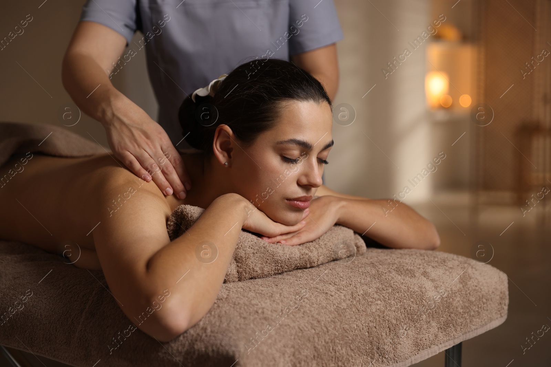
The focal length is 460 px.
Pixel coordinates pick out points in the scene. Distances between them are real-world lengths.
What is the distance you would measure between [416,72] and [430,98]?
1002 mm

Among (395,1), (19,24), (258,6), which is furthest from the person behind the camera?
(395,1)

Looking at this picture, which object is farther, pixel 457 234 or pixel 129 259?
pixel 457 234

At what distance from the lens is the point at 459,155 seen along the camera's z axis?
6031 millimetres

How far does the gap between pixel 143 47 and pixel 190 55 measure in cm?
119

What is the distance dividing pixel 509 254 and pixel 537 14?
2.88m

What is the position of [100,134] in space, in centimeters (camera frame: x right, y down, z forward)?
(-92, -26, 238)

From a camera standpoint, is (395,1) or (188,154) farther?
(395,1)

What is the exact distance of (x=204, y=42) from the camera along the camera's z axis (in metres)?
1.35

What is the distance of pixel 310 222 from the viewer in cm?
96

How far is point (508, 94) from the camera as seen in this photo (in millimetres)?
5195

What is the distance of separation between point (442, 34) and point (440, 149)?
1.41 m

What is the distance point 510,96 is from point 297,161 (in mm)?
5128

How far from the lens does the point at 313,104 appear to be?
3.17ft

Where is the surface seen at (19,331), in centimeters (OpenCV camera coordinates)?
(-46, 27, 82)

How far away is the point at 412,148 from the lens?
16.1ft

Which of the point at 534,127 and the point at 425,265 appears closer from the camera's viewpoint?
the point at 425,265

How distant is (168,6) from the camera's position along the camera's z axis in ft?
4.29

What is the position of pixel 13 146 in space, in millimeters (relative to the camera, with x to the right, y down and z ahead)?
(-750, -107, 1307)

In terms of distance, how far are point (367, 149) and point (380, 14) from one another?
4.43ft

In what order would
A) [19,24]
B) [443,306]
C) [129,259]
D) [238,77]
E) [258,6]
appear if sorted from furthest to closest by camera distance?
[19,24]
[258,6]
[238,77]
[443,306]
[129,259]

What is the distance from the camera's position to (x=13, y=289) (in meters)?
0.87

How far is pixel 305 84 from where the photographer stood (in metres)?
0.99
